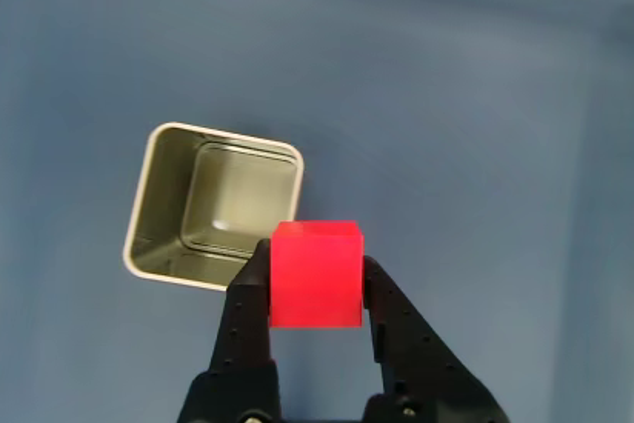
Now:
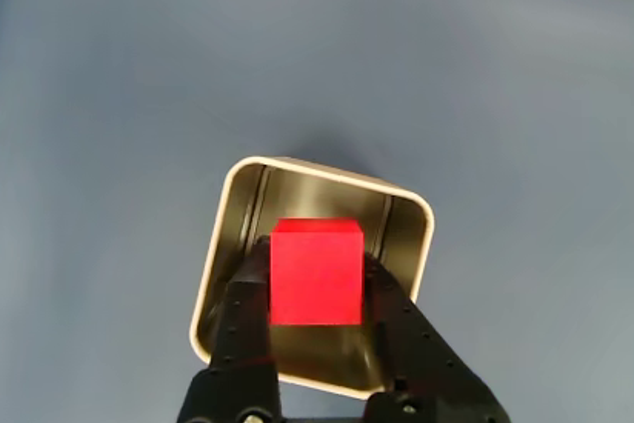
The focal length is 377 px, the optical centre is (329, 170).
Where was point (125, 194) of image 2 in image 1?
[53, 177]
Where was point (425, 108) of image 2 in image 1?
[312, 96]
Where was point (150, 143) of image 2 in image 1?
[74, 133]
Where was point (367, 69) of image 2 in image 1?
[261, 66]
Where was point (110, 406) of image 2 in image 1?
[45, 366]
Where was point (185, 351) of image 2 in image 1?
[113, 311]
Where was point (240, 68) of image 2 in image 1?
[153, 66]
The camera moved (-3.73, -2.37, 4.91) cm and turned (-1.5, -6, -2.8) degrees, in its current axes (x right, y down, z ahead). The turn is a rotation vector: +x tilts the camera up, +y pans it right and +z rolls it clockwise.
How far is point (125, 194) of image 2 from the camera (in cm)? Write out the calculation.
Same point in image 1: (53, 177)
Lens distortion: small
With the camera's turn undone = (53, 177) rotated by (1.5, 6, 2.8) degrees = (110, 155)
Shift in y = 155 − 194 = -39 px
Pixels from centre = 155 − 170 = -15 px
Depth = (focal length × move down − pixels from centre × move ahead) ÷ shift = (377 × (-2.37) − (-15) × 4.91) ÷ (-39) = (-893.49 − (-73.65)) ÷ (-39) = -819.84 ÷ (-39) = 21.0 cm
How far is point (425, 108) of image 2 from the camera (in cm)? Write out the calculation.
Same point in image 1: (312, 96)
Lens distortion: small
With the camera's turn undone = (312, 96) rotated by (1.5, 6, 2.8) degrees = (355, 86)
Shift in x = 355 − 425 = -70 px
Pixels from centre = 355 − 329 = 26 px
Depth = (focal length × move right − pixels from centre × move ahead) ÷ shift = (377 × (-3.73) − 26 × 4.91) ÷ (-70) = (-1406.21 − 127.66) ÷ (-70) = -1533.87 ÷ (-70) = 21.9 cm
